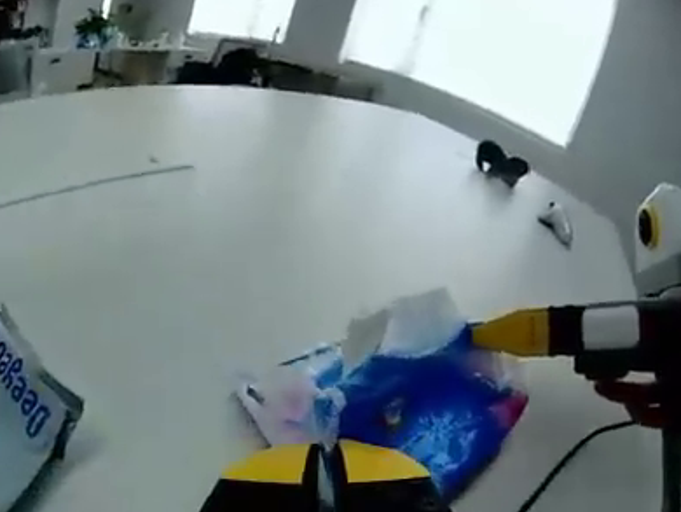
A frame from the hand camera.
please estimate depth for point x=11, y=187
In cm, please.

Approx. 25.7 centimetres.

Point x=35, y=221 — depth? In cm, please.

Approx. 22.9 centimetres.

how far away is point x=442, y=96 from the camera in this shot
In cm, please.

Approx. 220.3 centimetres.

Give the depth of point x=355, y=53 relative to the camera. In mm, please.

Approx. 2530 millimetres.

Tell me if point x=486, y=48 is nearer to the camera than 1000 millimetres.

No.

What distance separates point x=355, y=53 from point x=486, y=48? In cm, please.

Approx. 101.1 centimetres.

